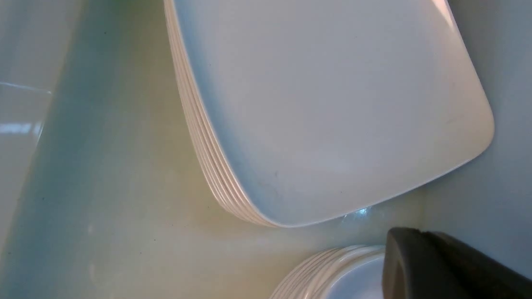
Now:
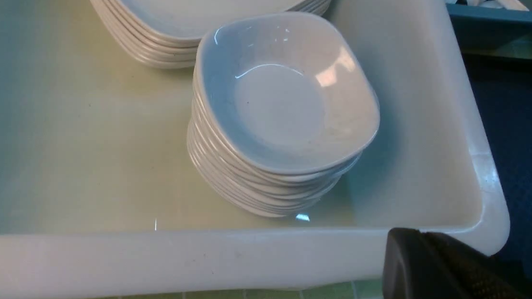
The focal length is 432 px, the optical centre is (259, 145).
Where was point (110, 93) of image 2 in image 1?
[178, 231]
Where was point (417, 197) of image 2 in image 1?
out of view
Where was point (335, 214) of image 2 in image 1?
out of view
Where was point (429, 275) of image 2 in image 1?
on the gripper
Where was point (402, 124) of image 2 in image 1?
out of view
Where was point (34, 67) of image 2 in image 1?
[96, 181]
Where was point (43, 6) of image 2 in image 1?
[120, 91]
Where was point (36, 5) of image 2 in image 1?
[112, 88]
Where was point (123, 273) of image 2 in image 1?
out of view
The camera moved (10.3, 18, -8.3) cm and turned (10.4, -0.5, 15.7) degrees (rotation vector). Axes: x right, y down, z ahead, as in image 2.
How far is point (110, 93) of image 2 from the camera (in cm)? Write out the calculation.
Match in image 1: (178, 231)
Lens distortion: small
With the camera's turn undone = (178, 231) rotated by (-10.4, 0.5, -15.7) degrees = (216, 335)
Shift in y = 335 - 93 = 242 px
Pixels from centre = 335 - 145 = 190 px
Depth = (focal length * move down - pixels from centre * move ahead) / shift = (432 * 18 - 190 * (-8.3)) / 242 = (7776 - (-1577)) / 242 = 9353 / 242 = 38.6 cm
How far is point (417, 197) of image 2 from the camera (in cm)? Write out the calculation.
Match in image 1: out of view, so can't triangulate
Depth: about 31.3 cm
